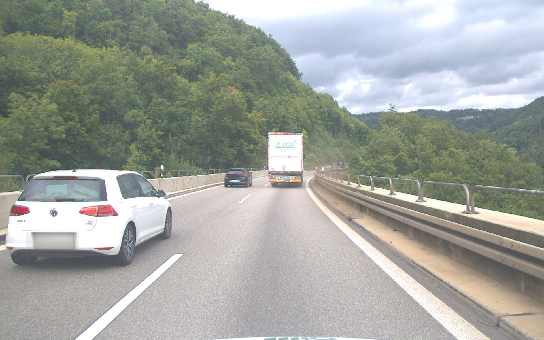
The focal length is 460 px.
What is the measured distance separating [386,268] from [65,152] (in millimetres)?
47064

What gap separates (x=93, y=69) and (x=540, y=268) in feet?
219

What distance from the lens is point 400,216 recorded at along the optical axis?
9.80 metres

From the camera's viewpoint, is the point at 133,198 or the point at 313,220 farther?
the point at 313,220

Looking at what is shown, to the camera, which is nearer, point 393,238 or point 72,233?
point 72,233

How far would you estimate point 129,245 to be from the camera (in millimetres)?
6994

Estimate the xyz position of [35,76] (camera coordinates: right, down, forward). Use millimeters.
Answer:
(-28390, -10143, 53914)

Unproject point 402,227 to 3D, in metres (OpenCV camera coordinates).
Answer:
(2.80, 1.27, 10.14)

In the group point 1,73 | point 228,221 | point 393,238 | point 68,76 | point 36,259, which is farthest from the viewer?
point 68,76

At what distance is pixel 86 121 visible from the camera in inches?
2056

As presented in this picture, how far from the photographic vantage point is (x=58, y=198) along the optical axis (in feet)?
18.0

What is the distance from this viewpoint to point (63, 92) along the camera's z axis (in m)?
50.0

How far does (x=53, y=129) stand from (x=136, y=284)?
4359 cm

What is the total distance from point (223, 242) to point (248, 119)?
70.2m

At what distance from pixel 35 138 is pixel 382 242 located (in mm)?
44365

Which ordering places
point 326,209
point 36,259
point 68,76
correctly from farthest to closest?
point 68,76 > point 326,209 > point 36,259

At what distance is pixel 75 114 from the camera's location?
50286 mm

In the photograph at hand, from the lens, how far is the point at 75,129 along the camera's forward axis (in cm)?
4942

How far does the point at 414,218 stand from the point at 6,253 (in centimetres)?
683

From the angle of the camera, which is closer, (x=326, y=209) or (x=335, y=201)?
(x=326, y=209)

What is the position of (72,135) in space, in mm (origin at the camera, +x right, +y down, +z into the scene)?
(-21738, -3213, 48693)

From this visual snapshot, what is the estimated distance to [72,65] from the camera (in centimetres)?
6315

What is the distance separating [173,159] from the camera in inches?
2251
